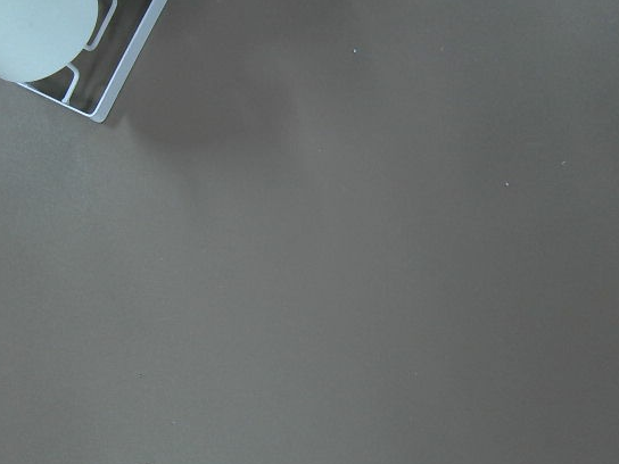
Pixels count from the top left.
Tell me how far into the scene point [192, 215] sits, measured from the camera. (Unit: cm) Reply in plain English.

In this image, the depth of point [192, 215] is roughly 36.9 centimeters.

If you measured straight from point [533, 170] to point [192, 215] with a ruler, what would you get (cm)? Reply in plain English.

distance from point [533, 170] to point [192, 215] is roughly 23.2 centimeters

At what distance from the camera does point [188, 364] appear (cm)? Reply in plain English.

The distance from the camera to point [188, 364] is 35.9 centimeters.

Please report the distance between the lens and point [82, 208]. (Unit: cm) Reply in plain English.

The camera sees point [82, 208] at a depth of 37.8 centimeters.

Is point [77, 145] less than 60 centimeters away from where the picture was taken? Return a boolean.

True

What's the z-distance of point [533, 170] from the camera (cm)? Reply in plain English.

The estimated depth of point [533, 170] from the camera is 34.8 centimeters.

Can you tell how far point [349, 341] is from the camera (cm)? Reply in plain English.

Measured from the camera, point [349, 341] is 34.9 centimeters away.

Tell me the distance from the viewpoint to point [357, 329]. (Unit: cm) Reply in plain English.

The estimated depth of point [357, 329] from the camera is 35.0 centimeters.

